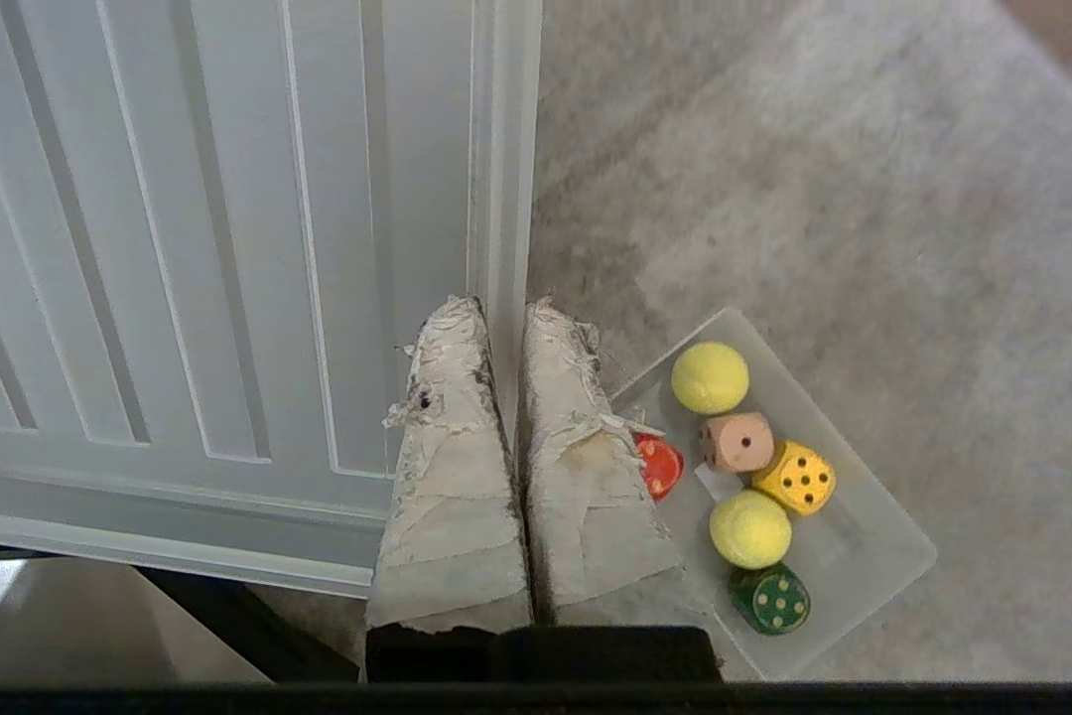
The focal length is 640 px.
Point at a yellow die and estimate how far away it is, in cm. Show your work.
Location: (795, 477)
Endpoints: (774, 464), (829, 498)
Apparent size = sqrt((829 - 774)**2 + (498 - 464)**2) = 65 px
Real size ~ 5.3 cm
Depth = focal length * real size / apparent size = 640 * 5.3 / 65 = 52.2 cm
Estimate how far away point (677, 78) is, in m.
0.639
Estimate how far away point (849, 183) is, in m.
0.621
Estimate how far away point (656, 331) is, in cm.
61.4
